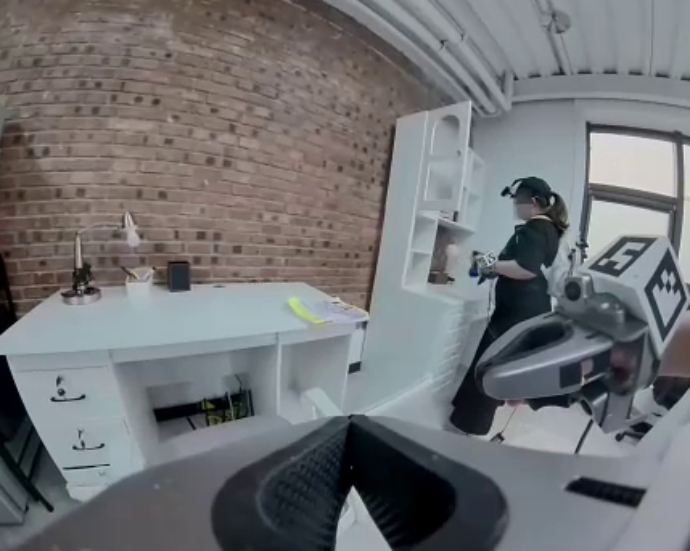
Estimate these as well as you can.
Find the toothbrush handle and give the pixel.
I can't find the toothbrush handle in this picture.
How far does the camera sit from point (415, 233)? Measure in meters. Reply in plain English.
Roughly 1.57 m from the viewpoint.
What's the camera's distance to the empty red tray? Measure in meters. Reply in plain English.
I can't tell, because I don't see any empty red tray.
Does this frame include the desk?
yes
